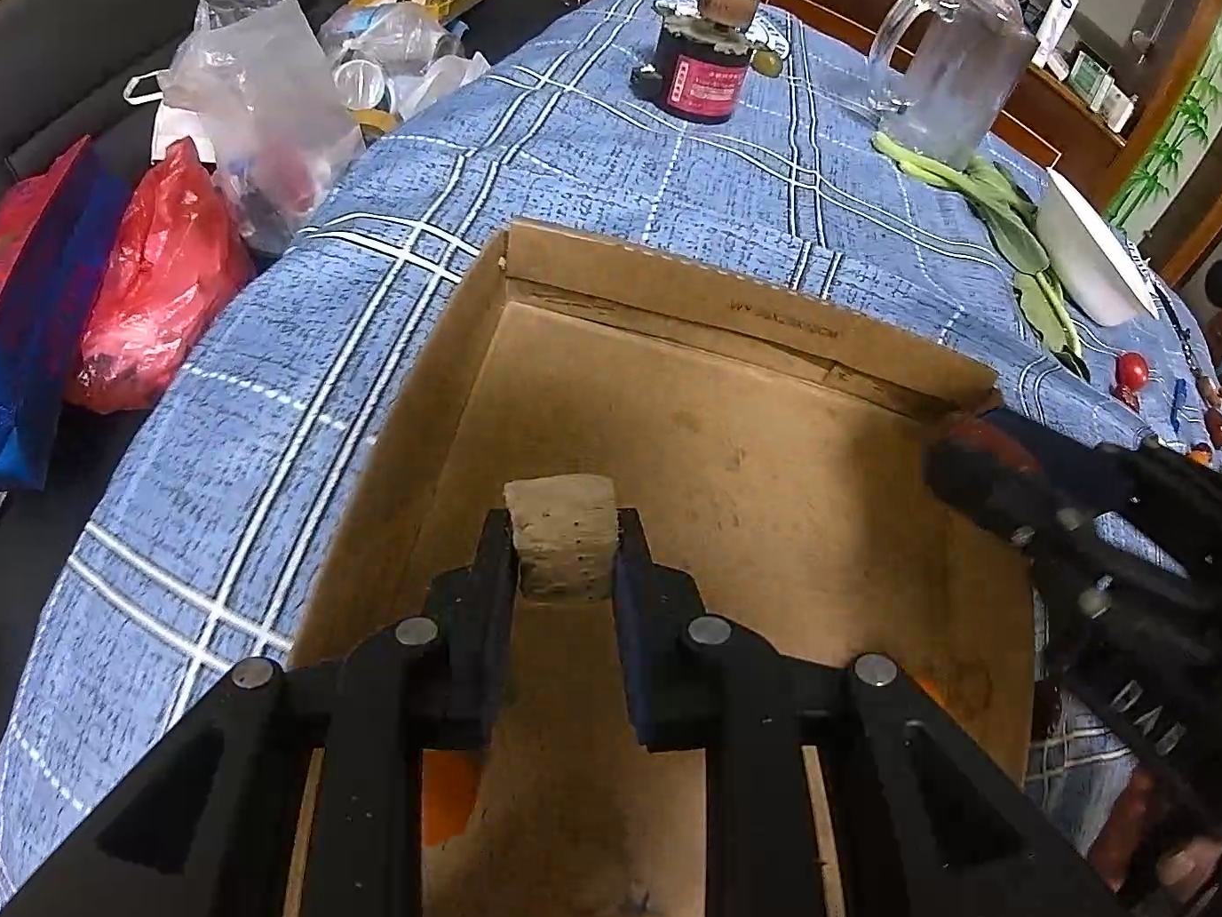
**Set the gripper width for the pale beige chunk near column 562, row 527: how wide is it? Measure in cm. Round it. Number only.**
2

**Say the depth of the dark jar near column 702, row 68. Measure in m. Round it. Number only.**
0.27

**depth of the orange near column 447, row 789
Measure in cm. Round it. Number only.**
10

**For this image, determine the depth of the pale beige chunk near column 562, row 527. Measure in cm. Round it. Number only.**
10

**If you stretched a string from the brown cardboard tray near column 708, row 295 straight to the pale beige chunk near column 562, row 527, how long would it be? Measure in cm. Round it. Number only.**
11

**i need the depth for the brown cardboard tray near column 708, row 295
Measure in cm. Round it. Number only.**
18

